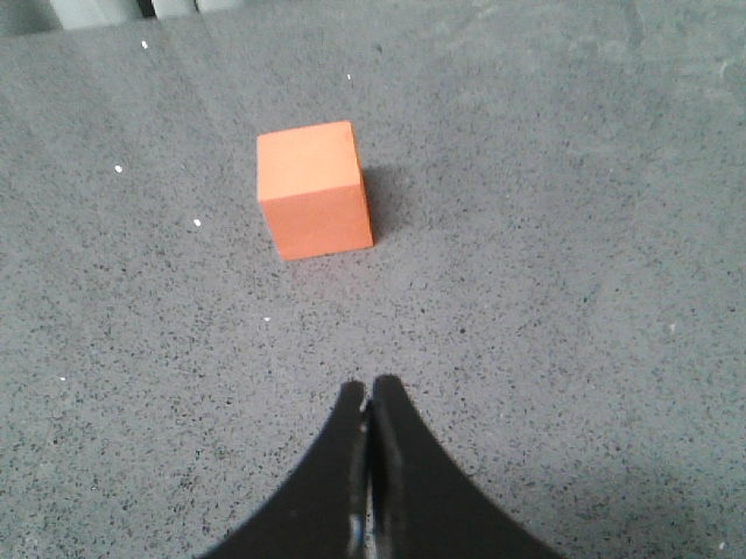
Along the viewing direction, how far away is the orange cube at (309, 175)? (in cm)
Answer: about 34.0cm
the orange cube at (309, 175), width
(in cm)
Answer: about 6.1cm
